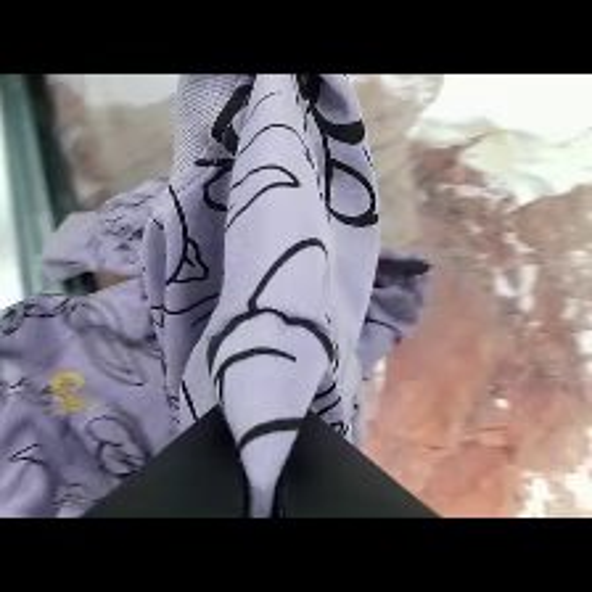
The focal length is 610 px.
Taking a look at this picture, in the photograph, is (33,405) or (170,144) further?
(170,144)

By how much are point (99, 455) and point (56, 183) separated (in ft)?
1.311

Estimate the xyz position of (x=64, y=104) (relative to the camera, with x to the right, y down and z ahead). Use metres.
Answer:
(-0.270, -0.317, 0.856)

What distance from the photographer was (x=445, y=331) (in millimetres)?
474

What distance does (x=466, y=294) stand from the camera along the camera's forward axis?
0.488 meters

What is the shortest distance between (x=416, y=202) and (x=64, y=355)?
1.157 ft

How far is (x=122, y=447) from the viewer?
1.597 ft

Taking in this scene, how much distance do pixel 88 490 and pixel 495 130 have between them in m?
0.468

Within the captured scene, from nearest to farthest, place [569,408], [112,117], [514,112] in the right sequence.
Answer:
[569,408] < [514,112] < [112,117]

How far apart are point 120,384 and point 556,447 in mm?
341

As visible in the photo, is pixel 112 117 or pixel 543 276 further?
pixel 112 117

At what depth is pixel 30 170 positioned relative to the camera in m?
0.776

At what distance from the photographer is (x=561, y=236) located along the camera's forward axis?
49.1cm

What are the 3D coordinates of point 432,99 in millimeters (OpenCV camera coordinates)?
(175, -229, 606)

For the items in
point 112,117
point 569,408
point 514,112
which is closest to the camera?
point 569,408

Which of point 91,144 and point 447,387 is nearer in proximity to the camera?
point 447,387

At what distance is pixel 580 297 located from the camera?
45.8cm

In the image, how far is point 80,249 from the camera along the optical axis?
623mm

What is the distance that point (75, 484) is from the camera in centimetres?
47.6

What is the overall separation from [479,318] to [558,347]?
6.0 cm

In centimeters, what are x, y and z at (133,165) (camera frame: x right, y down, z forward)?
(-14.6, -19.5, 72.1)

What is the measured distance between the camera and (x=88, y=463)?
1.596ft

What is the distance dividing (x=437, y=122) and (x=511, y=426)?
1.070 ft
